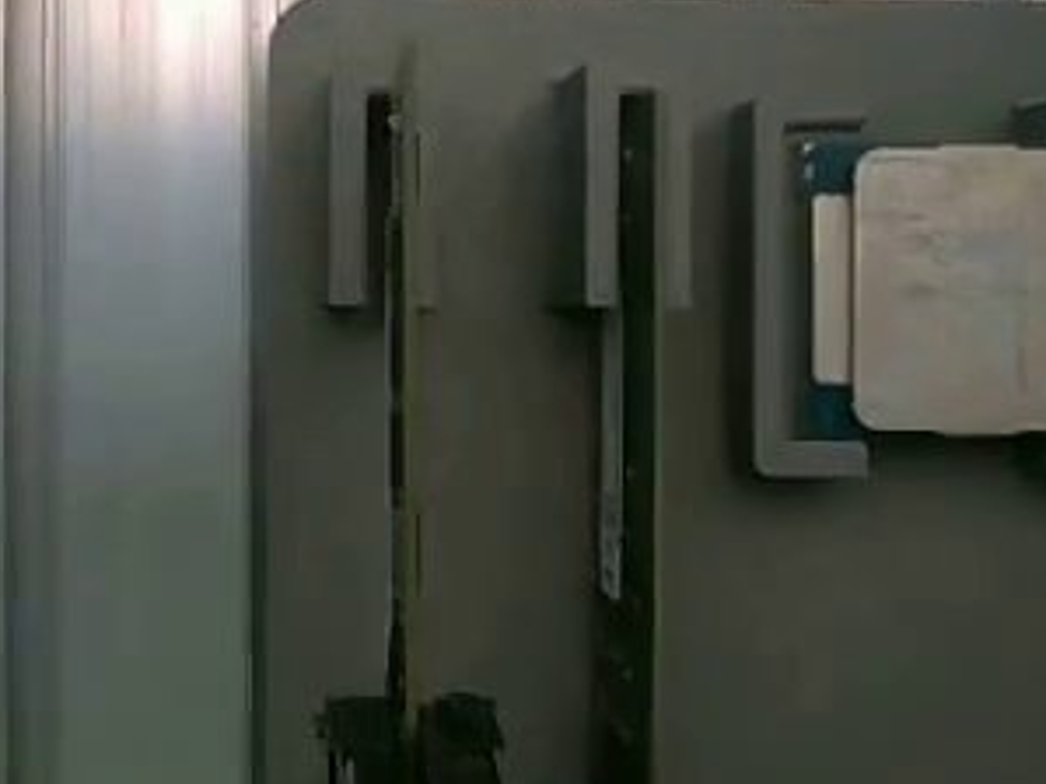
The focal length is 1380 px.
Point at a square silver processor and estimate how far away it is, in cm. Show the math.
Pixel: (970, 264)
Opposite edges: (970, 148), (970, 435)
Size in pixels = 435 - 148 = 287 px
Physical size: about 4.3 cm
Depth = focal length * physical size / size in pixels = 1380 * 4.3 / 287 = 20.7 cm
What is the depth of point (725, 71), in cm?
21.8
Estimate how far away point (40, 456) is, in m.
0.223
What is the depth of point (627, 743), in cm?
20.3
